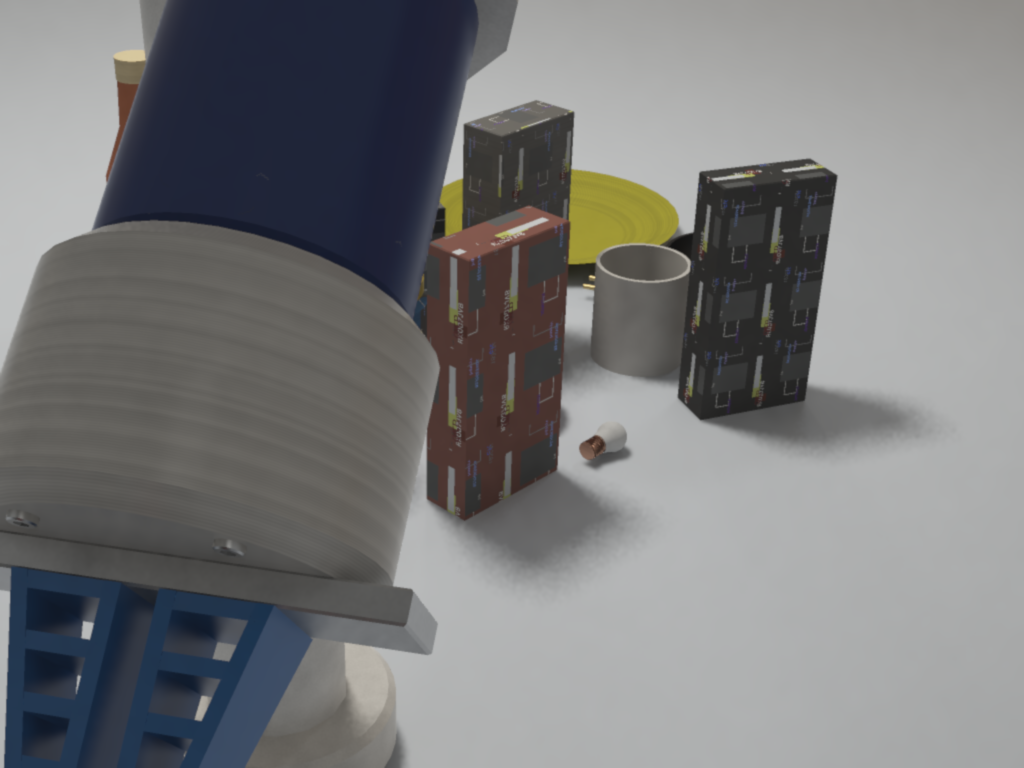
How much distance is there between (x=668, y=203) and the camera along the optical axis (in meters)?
1.415

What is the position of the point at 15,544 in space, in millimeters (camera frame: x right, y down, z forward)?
(-80, 26, 235)

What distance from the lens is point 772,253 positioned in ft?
3.424

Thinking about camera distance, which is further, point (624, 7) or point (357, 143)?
point (624, 7)

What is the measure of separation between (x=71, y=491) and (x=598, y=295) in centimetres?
94.4

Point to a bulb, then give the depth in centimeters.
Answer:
(604, 440), 103.0 centimeters

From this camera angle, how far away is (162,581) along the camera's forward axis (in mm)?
229

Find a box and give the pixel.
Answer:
(754, 286)

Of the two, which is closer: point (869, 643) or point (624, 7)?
point (869, 643)

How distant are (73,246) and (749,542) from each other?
2.518 feet

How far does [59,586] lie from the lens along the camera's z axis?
0.754 ft

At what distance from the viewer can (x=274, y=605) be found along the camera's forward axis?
8.84 inches

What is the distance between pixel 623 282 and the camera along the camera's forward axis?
1115mm

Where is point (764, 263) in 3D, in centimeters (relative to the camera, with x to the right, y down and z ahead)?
(18.2, -8.7, 104.5)

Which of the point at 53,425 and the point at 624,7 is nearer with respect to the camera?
the point at 53,425

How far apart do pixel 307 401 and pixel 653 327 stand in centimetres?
92.2

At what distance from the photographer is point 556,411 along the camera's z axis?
39.24 inches

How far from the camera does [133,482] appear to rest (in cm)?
20.9

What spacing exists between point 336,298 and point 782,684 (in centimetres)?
65.6
